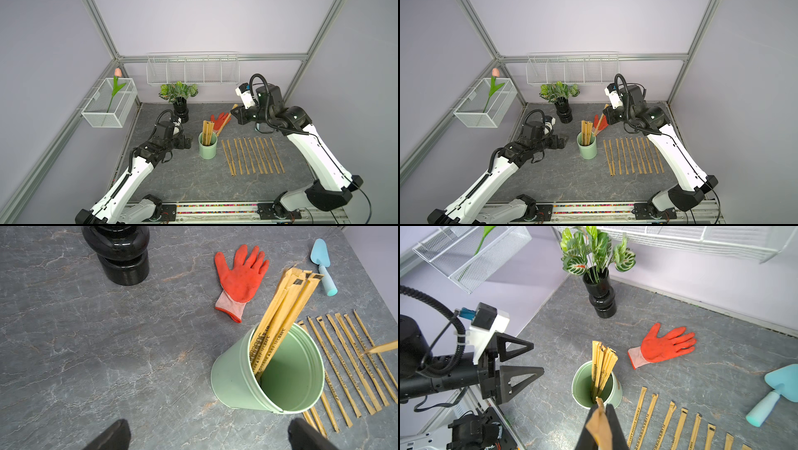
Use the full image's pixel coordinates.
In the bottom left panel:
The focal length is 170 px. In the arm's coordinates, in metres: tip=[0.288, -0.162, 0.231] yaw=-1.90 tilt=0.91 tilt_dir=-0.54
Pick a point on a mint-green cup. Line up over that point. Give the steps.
Mint-green cup: at (234, 377)
Going straight down, the gripper lands at: (175, 418)
Error right in the image ~ 0.064 m
Error up in the image ~ 0.047 m
Image right, in the arm's axes = (cos(yaw), sin(yaw)) = (cos(-1.90), sin(-1.90)) = (-0.323, -0.946)
Image up, in the arm's axes = (-sin(yaw), cos(yaw)) = (0.946, -0.323)
Move = error right * image right + error up * image up = 0.064 * (-0.323, -0.946) + 0.047 * (0.946, -0.323) = (0.024, -0.076) m
Goal = tip + move = (0.288, -0.162) + (0.024, -0.076) = (0.312, -0.238) m
Length of the move = sqrt(0.024**2 + (-0.076)**2) = 0.080 m
Lined up before moving (within 0.02 m)? 0.080 >= 0.02, so no
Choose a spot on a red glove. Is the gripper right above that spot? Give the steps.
Red glove: at (241, 278)
Going straight down, the gripper lands at: (175, 418)
Error right in the image ~ 0.143 m
Error up in the image ~ 0.293 m
Image right, in the arm's axes = (cos(yaw), sin(yaw)) = (cos(-1.90), sin(-1.90)) = (-0.323, -0.946)
Image up, in the arm's axes = (-sin(yaw), cos(yaw)) = (0.946, -0.323)
Move = error right * image right + error up * image up = 0.143 * (-0.323, -0.946) + 0.293 * (0.946, -0.323) = (0.231, -0.230) m
Goal = tip + move = (0.288, -0.162) + (0.231, -0.230) = (0.519, -0.392) m
Length of the move = sqrt(0.231**2 + (-0.230)**2) = 0.326 m
Lined up (within 0.02 m)? 0.326 >= 0.02, so no
